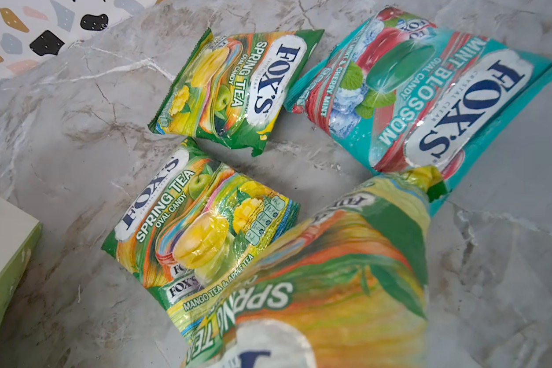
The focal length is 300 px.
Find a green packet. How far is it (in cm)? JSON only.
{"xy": [205, 218], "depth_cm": 24.5}
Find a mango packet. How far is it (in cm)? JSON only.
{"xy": [222, 102], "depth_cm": 28.0}
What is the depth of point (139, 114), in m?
0.367
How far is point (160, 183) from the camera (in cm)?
26.3
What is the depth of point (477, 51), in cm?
20.4
